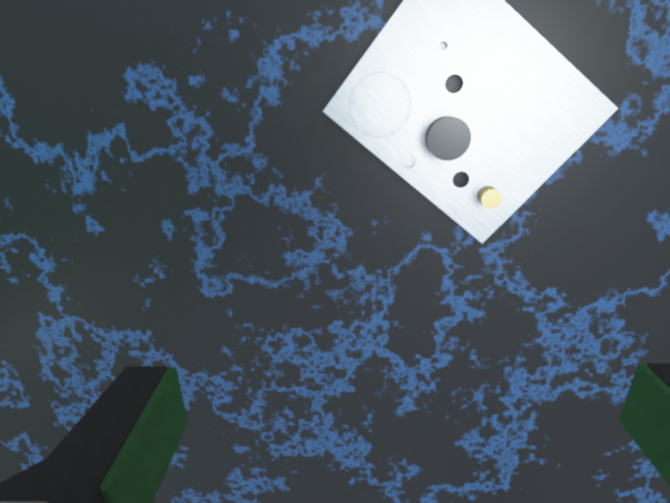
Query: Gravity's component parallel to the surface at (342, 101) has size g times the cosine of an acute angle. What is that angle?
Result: ~90°
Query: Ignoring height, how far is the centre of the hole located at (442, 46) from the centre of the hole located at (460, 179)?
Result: ~9.2 centimeters
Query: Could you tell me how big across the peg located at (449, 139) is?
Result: ~2.9 centimeters
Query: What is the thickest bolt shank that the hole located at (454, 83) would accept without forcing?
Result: ~1.2 centimeters
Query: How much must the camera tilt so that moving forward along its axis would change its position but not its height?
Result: ~69°
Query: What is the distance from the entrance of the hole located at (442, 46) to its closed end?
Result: ~0.6 centimeters
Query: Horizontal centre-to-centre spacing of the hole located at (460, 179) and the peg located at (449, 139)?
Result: ~3.3 centimeters
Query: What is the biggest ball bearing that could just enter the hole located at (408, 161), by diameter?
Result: ~1.0 centimeters
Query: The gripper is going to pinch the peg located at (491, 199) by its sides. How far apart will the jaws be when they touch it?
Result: ~1.5 centimeters
